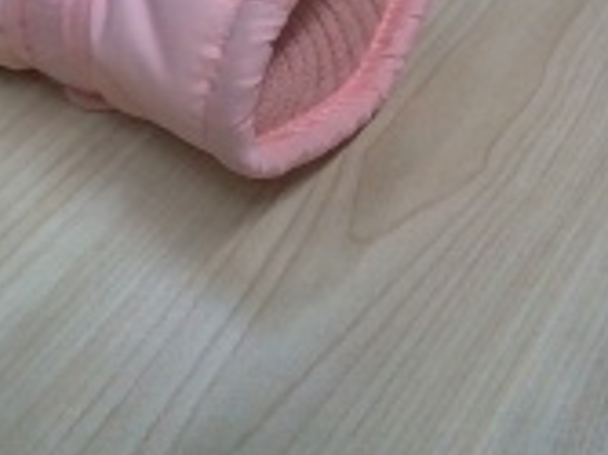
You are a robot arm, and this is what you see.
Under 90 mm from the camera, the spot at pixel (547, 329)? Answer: No.
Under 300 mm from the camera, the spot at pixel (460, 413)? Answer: Yes.
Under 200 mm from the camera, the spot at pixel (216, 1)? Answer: Yes.
